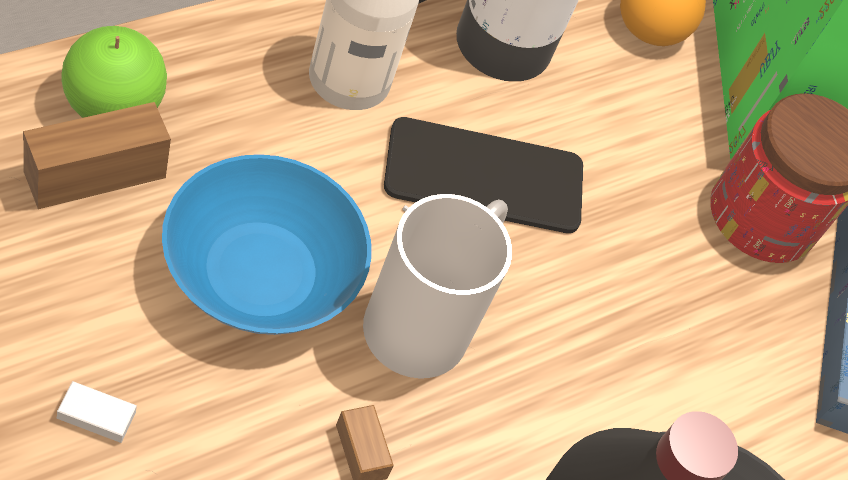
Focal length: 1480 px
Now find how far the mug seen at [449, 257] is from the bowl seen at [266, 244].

12.4 cm.

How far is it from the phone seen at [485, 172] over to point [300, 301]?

17.4 cm.

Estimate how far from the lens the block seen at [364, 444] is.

89.7 cm.

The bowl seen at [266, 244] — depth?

97.9 cm.

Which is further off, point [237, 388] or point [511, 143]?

Point [511, 143].

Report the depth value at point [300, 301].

96.1 cm.

